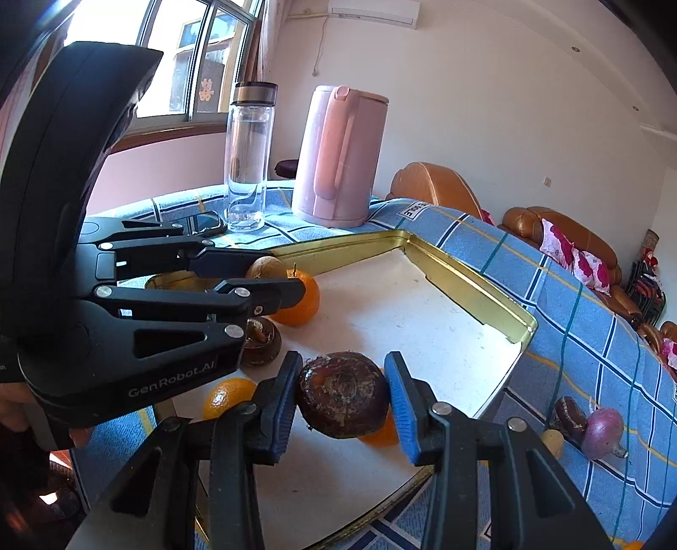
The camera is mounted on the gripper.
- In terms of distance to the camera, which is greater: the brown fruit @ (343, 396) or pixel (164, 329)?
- The brown fruit @ (343, 396).
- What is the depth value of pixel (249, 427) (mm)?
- ~69mm.
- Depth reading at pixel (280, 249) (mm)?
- ~218mm.
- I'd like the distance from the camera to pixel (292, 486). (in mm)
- ~105mm.
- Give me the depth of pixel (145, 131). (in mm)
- ~833mm.
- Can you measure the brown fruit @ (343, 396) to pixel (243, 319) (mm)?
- ~51mm.
